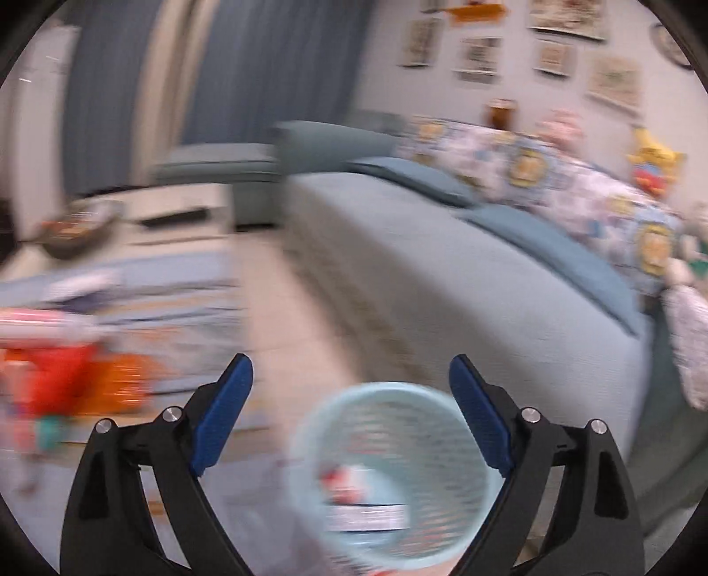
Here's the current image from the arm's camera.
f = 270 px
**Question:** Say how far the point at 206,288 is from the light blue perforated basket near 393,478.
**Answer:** 46.6 cm

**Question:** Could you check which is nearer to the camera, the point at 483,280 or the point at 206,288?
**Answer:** the point at 206,288

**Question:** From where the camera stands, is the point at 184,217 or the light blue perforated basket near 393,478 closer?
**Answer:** the light blue perforated basket near 393,478

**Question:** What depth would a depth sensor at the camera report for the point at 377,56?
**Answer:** 179.8 cm

